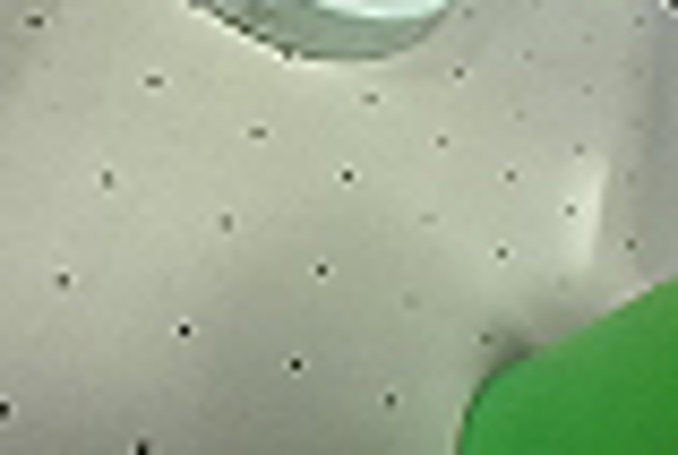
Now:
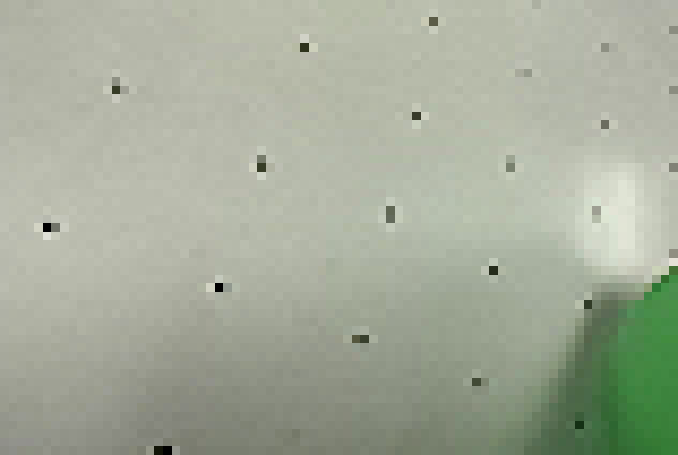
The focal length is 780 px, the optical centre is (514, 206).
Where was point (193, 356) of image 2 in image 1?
out of view
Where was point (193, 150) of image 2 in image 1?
[125, 329]
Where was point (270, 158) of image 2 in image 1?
[192, 327]
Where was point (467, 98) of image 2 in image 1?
[373, 246]
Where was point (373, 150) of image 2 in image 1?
[284, 306]
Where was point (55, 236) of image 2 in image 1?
[8, 419]
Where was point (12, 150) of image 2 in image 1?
out of view
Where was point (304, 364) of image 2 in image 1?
out of view
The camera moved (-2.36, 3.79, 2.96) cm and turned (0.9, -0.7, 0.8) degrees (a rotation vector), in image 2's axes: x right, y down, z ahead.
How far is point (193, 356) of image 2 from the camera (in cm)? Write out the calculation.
In image 1: out of view, so can't triangulate
Depth by eye: about 11.8 cm
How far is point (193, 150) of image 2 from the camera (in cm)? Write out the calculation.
In image 1: (125, 329)
Lens distortion: small
Corrected for the turn = (125, 329) rotated by (-0.9, 0.7, -0.8) degrees = (138, 346)
Parallax in y = 346 - 150 = 196 px
Pixels from centre = 346 - 206 = 140 px
Depth = (focal length * move down - pixels from centre * move ahead) / parallax = (780 * 3.79 - 140 * 2.96) / 196 = (2956.2 - 414.4) / 196 = 2541.8 / 196 = 13.0 cm
